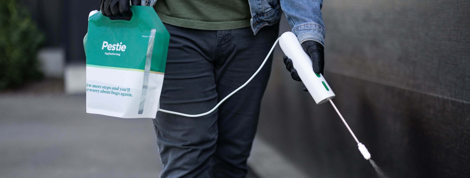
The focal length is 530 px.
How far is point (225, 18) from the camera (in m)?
1.676
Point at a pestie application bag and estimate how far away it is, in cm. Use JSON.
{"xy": [125, 64], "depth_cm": 153.4}
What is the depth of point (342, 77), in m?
2.057
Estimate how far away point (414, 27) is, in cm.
162.2
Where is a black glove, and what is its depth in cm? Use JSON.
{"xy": [314, 57], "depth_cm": 151.0}
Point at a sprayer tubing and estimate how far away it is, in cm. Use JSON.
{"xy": [230, 94], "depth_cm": 173.8}
